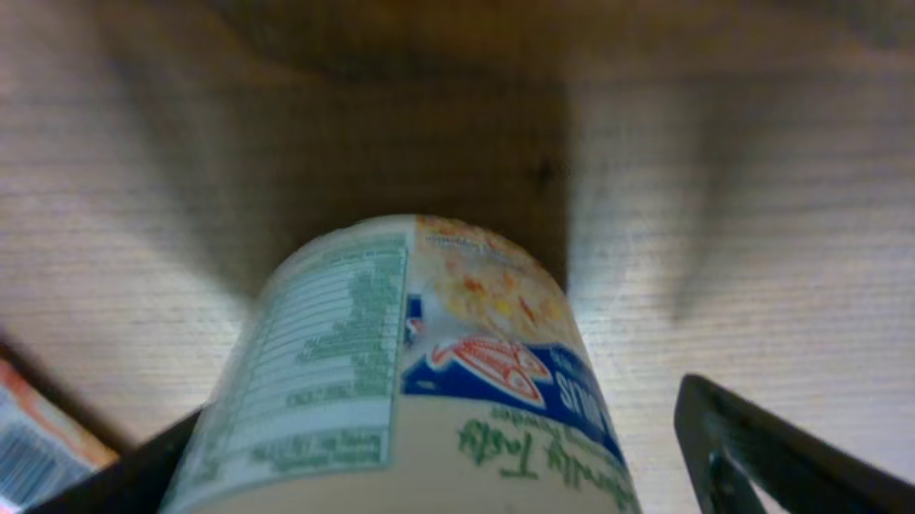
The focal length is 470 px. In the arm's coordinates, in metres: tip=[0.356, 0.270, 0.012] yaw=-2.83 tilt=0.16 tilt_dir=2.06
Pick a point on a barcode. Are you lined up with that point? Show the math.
Barcode: at (39, 470)
Going straight down, the gripper lands at: (450, 356)
Gap right in the picture ≈ -0.095 m
Gap up in the picture ≈ -0.019 m
Picture right, in the arm's axes = (cos(yaw), sin(yaw)) = (cos(-2.83), sin(-2.83)) = (-0.952, -0.307)
Picture up, in the arm's axes = (-sin(yaw), cos(yaw)) = (0.307, -0.952)
Move = gap right × picture right + gap up × picture up = -0.095 × (-0.952, -0.307) + (-0.019) × (0.307, -0.952) = (0.085, 0.047) m
Target = tip + move = (0.356, 0.270) + (0.085, 0.047) = (0.441, 0.317) m
Length of the move = √(0.085² + 0.047²) = 0.097 m
Lined up (within 0.02 m)? 0.097 ≥ 0.02, so no
